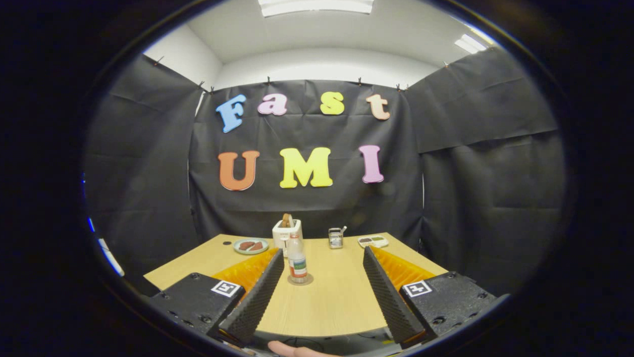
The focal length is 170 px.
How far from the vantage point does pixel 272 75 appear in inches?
46.95

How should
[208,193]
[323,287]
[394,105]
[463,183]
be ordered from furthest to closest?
[394,105]
[208,193]
[463,183]
[323,287]

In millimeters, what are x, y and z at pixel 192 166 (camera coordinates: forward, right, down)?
(997, -948, -116)

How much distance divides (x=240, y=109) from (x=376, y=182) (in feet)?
3.94

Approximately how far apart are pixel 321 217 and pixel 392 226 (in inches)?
20.08

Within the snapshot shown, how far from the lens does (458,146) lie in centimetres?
73.8

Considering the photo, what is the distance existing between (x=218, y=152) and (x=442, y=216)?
5.495 feet

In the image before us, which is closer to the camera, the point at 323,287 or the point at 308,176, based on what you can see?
the point at 323,287

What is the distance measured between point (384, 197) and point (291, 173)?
646 millimetres

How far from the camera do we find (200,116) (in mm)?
1054

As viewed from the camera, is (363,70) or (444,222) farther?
(363,70)

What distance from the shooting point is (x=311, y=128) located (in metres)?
1.11

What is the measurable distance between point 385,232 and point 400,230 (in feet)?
0.59

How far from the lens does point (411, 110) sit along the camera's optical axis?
1.13 meters

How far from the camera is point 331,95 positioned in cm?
115.2

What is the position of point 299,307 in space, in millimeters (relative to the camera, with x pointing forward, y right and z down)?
(297, -51, 381)

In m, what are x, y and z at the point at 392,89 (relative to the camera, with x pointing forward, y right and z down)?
(1.180, 0.673, -0.936)

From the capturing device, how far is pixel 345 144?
110.0cm

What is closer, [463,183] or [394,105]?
[463,183]

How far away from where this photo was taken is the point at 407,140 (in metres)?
1.11

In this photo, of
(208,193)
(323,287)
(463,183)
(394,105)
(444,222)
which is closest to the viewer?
(323,287)

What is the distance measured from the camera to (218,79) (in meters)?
1.19

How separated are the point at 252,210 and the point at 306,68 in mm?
1462
